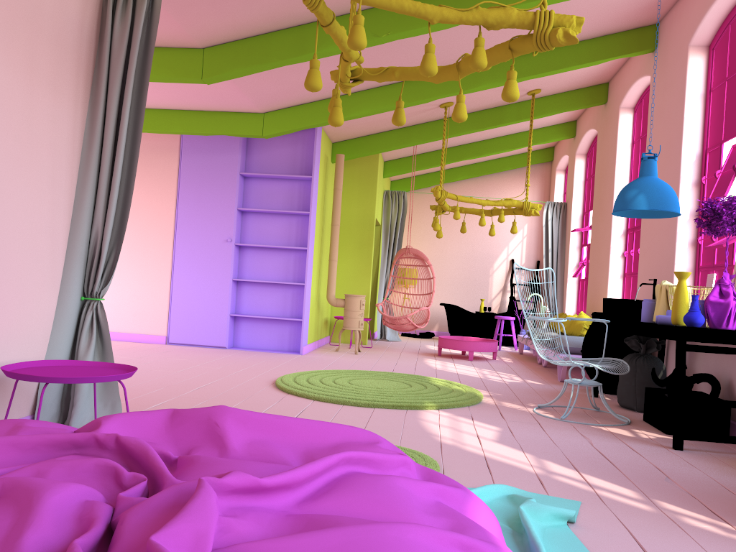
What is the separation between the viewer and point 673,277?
6248mm

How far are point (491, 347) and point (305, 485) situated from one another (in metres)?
7.70

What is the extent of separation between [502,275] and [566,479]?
1034 centimetres

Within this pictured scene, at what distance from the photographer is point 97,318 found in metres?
3.86

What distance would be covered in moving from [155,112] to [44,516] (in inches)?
283

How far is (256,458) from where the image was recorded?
2009 millimetres

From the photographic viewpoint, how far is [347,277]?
413 inches

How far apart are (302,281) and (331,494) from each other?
6.99m

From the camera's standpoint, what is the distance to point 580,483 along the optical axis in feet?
10.8

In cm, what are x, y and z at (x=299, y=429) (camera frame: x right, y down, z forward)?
(-23, 49, 216)

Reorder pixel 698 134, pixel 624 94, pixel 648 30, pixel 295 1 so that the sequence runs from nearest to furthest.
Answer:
pixel 295 1 < pixel 698 134 < pixel 648 30 < pixel 624 94

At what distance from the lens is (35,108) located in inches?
132

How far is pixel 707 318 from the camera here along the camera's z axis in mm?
4476

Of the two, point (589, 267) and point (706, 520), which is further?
point (589, 267)

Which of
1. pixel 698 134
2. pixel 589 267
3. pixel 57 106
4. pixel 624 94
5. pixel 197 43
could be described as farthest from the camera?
pixel 589 267

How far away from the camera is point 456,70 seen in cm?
407

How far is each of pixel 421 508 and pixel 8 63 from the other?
290 centimetres

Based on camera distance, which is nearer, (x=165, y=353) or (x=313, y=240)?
(x=165, y=353)

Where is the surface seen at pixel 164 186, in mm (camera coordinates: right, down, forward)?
(-2731, -1298, 8543)

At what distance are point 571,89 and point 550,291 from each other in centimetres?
372

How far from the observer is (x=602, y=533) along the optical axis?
2590 mm

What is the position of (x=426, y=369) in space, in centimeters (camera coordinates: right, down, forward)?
(71, 104, 773)

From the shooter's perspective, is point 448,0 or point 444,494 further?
point 448,0
